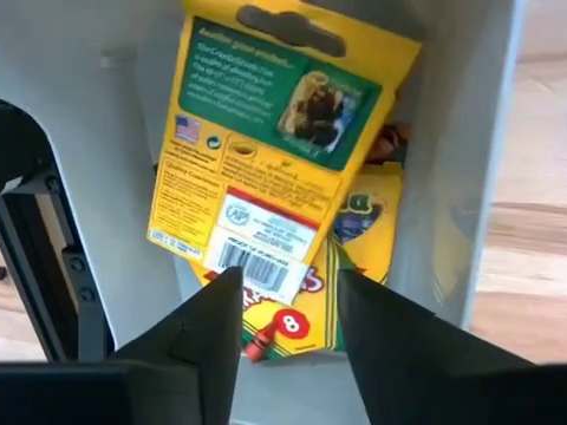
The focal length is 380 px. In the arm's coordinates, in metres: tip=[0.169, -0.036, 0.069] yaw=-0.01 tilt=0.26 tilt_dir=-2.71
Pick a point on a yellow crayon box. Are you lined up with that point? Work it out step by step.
Yellow crayon box: pixel (292, 71)
Where the gripper would land: (308, 212)
Error right in the image ≈ -0.010 m
Error up in the image ≈ 0.052 m
Image right, in the arm's axes = (cos(yaw), sin(yaw)) = (cos(-0.01), sin(-0.01)) = (1.000, -0.010)
Image up, in the arm's axes = (-sin(yaw), cos(yaw)) = (0.010, 1.000)
Move = error right × image right + error up × image up = -0.010 × (1.000, -0.010) + 0.052 × (0.010, 1.000) = (-0.009, 0.052) m
New position = tip + move = (0.169, -0.036) + (-0.009, 0.052) = (0.160, 0.016) m
Distance to move = √((-0.009)² + 0.052²) = 0.053 m
Lined up (within 0.02 m)? 0.053 ≥ 0.02, so no
